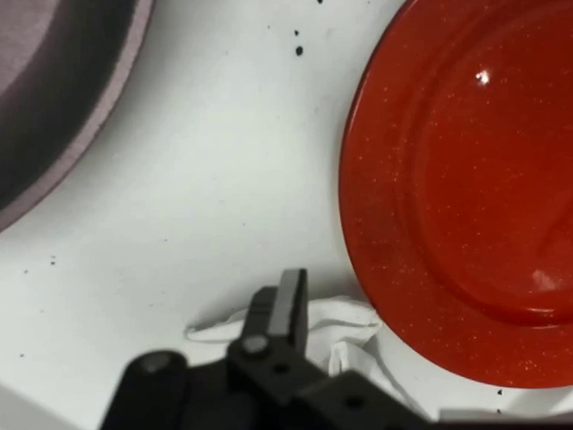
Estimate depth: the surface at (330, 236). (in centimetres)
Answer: Its depth is about 29.9 cm.
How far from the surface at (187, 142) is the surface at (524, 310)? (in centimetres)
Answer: Roughly 21.4 cm.
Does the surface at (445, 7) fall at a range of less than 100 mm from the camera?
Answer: Nope
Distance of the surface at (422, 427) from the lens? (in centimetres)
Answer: Its depth is about 8.2 cm.
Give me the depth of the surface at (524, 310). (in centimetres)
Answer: It's about 31.6 cm away.
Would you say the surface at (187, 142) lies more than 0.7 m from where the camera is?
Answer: Nope
